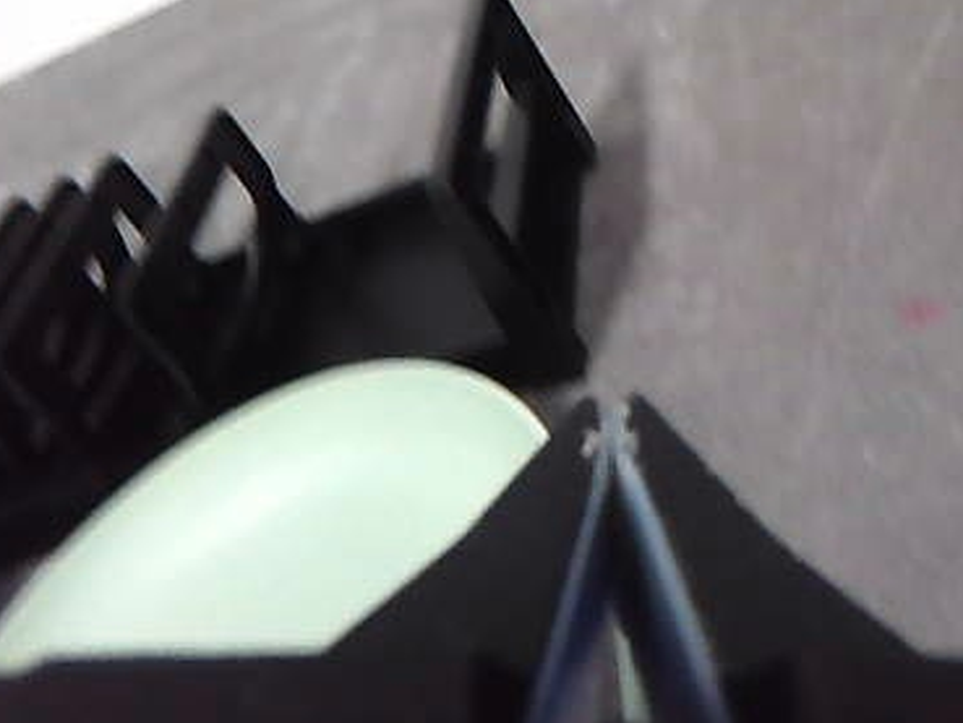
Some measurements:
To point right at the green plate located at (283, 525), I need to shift 0.092 meters to the left and 0.133 meters down.
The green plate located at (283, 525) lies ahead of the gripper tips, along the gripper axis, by 0.160 meters.
